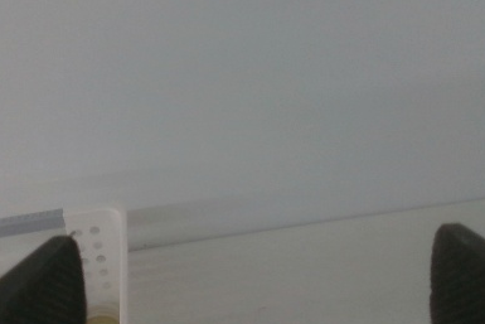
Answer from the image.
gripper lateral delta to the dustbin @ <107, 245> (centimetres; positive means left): +12.5
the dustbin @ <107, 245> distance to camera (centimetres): 52.6
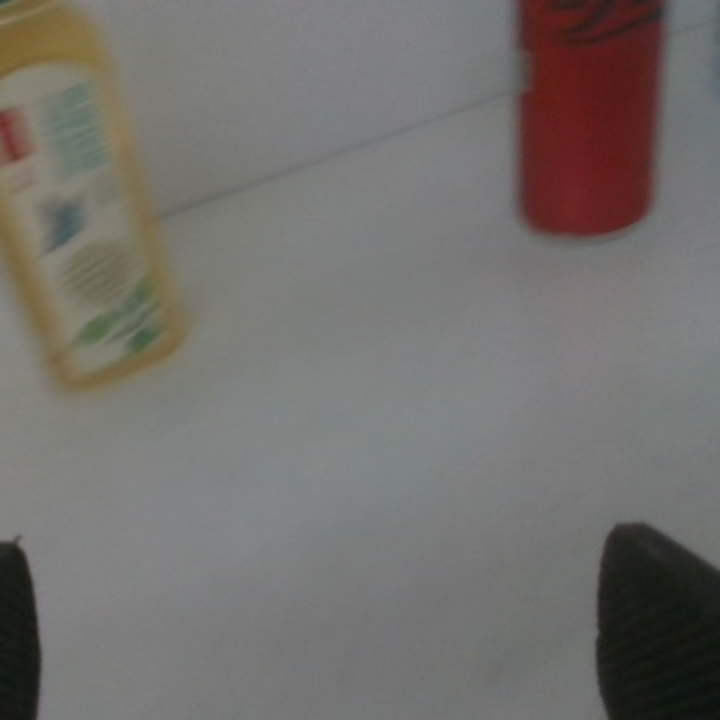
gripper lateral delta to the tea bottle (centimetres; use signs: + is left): +8.7
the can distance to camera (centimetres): 34.6
